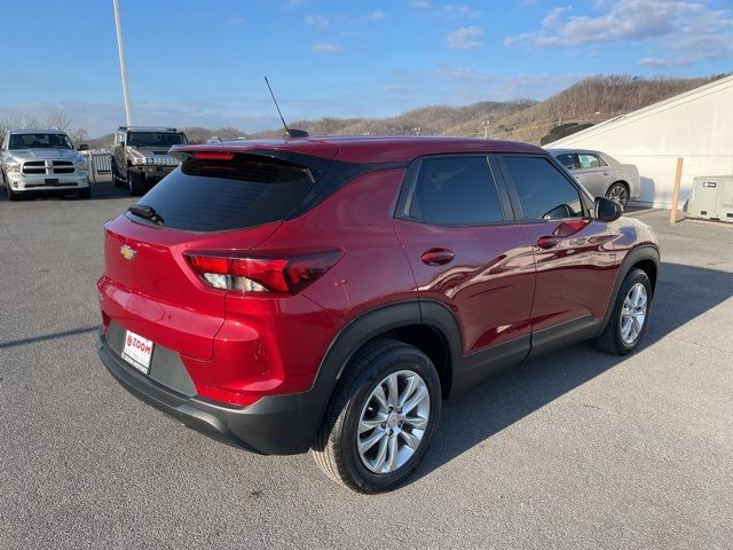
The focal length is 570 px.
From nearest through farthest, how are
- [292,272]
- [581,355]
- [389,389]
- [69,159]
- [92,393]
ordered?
[292,272] < [389,389] < [92,393] < [581,355] < [69,159]

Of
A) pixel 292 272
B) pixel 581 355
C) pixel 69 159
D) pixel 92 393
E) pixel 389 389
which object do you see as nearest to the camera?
pixel 292 272

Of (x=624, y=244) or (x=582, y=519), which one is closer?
(x=582, y=519)

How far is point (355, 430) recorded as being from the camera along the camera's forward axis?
104 inches

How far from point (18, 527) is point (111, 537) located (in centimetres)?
43

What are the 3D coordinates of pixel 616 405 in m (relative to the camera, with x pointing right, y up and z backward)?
(1.67, -0.87, -3.79)

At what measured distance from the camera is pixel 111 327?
3.06 m

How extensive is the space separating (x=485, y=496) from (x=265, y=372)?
4.21ft

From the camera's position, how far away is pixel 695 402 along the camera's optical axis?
3.85 m

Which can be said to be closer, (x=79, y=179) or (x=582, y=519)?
(x=582, y=519)

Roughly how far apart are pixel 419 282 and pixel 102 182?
2306 centimetres

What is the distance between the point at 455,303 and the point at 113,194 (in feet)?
56.9

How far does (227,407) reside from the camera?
242 centimetres

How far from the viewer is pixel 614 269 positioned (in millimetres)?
4262

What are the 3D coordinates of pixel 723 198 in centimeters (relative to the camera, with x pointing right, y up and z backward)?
(758, 162, -1206)

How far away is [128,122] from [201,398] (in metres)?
25.0

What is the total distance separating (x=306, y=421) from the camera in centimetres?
248

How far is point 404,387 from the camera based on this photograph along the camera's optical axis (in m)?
2.86

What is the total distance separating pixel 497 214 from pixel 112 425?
8.51 feet

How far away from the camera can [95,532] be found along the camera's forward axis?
97.1 inches

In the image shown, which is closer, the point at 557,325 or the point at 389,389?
the point at 389,389

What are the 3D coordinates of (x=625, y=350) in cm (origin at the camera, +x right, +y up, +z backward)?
(212, -61, -463)

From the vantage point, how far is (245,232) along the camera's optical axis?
2.42 metres
